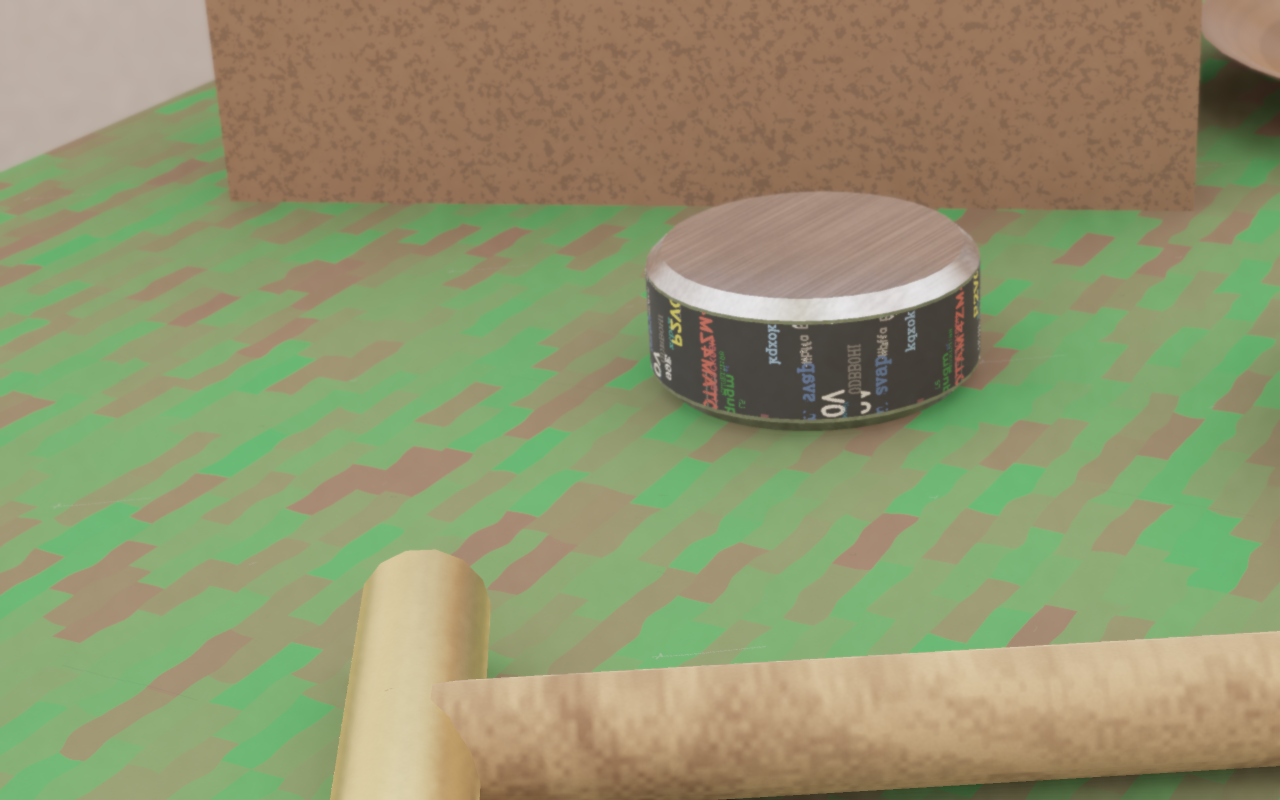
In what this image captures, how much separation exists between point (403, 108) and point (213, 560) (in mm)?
241

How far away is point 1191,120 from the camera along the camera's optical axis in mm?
725

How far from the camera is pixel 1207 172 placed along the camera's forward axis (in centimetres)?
76.7

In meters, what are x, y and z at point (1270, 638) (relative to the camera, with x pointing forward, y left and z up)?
(0.457, -0.116, -0.044)

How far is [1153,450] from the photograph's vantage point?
59.0 centimetres

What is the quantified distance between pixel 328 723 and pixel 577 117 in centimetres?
30.6

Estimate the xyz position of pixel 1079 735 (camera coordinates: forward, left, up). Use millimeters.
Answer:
(449, -80, -61)

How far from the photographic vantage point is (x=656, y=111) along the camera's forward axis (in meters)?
0.75

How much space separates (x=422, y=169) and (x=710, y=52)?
0.10 metres

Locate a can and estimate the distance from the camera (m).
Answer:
[814,310], 0.595 m

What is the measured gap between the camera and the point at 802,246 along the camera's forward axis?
628 millimetres

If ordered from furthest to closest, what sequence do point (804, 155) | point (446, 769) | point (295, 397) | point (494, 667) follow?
point (804, 155) → point (295, 397) → point (494, 667) → point (446, 769)

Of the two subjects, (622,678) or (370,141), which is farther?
(370,141)

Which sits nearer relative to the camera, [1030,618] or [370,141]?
[1030,618]

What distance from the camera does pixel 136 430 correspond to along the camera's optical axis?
0.63m

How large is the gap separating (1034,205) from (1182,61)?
2.41 inches

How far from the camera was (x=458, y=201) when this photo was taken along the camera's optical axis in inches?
30.59

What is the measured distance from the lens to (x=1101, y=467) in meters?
0.58
